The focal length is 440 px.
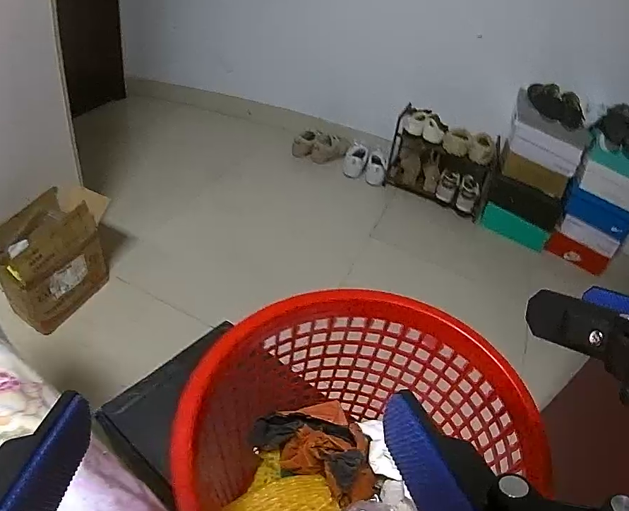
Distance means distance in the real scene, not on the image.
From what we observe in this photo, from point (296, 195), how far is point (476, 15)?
100.2 cm

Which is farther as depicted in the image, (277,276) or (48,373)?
(277,276)

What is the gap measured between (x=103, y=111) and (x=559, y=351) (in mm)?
2272

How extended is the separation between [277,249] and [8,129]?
837mm

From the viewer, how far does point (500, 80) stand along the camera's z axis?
150.4cm

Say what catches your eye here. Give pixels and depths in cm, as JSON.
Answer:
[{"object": "cardboard box", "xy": [51, 268], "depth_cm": 89.0}]

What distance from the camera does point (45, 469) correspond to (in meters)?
0.070

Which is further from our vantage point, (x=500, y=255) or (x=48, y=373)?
(x=500, y=255)

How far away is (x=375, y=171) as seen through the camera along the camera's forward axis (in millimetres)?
1686

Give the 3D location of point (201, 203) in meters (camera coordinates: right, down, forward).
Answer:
(-0.383, -0.181, 1.452)

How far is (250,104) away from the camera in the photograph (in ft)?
6.586

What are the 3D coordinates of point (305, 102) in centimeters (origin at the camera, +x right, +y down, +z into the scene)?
(-2.4, -70.1, 192.2)

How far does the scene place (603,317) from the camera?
5.00 inches

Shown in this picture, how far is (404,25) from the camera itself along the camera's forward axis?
5.029ft

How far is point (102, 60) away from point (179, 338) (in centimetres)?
173.0

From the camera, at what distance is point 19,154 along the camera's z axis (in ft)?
2.781

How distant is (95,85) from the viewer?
196.4 cm
